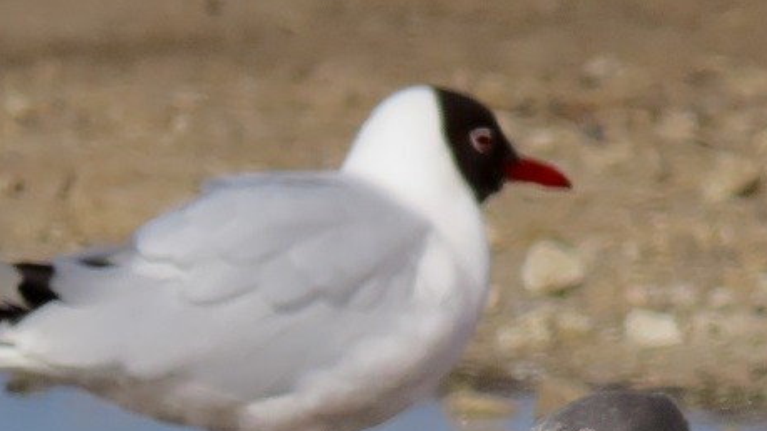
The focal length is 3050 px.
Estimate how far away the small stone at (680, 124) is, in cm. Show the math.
Edges: (657, 126), (699, 126)
Actual size: about 18.9 cm
Size in pixels = 699 - 657 = 42 px
Depth = focal length * actual size / size in pixels = 3050 * 18.9 / 42 = 1372.5 cm
